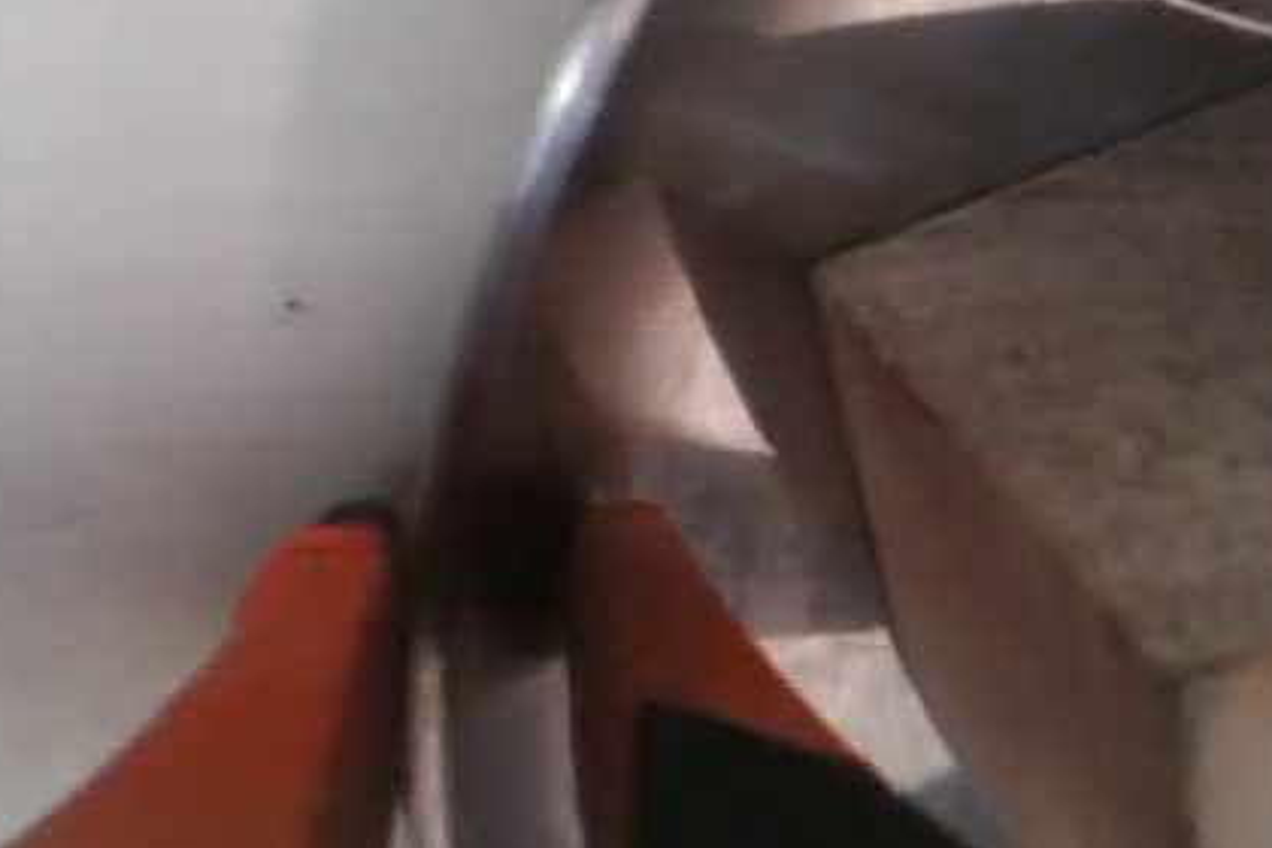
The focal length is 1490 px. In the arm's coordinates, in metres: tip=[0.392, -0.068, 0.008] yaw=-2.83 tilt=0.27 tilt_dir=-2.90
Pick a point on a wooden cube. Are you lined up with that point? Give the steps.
Wooden cube: at (1155, 377)
Spot straight below the gripper: (502, 611)
Offset right in the image ~ 0.031 m
Offset up in the image ~ 0.032 m
Image right, in the arm's axes = (cos(yaw), sin(yaw)) = (cos(-2.83), sin(-2.83)) = (-0.952, -0.307)
Image up, in the arm's axes = (-sin(yaw), cos(yaw)) = (0.307, -0.952)
Move = offset right * image right + offset up * image up = 0.031 * (-0.952, -0.307) + 0.032 * (0.307, -0.952) = (-0.020, -0.040) m
New position = tip + move = (0.392, -0.068) + (-0.020, -0.040) = (0.372, -0.108) m
Distance to move = sqrt((-0.020)**2 + (-0.040)**2) = 0.045 m
Lined up (within 0.02 m)? 0.045 >= 0.02, so no
